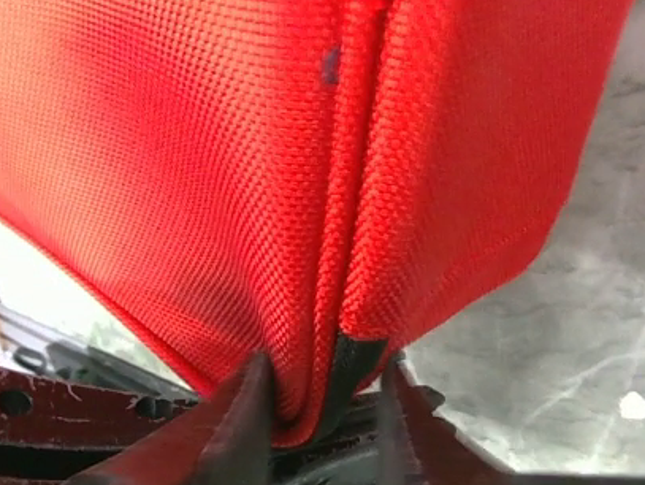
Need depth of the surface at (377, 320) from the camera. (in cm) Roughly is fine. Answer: 11 cm.
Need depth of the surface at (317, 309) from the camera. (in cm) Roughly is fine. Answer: 11 cm.
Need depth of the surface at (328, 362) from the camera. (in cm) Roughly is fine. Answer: 12 cm.
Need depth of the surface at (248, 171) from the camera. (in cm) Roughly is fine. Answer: 10 cm.
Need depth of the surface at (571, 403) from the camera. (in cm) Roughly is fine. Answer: 19 cm.
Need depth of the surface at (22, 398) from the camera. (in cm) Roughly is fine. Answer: 15 cm.
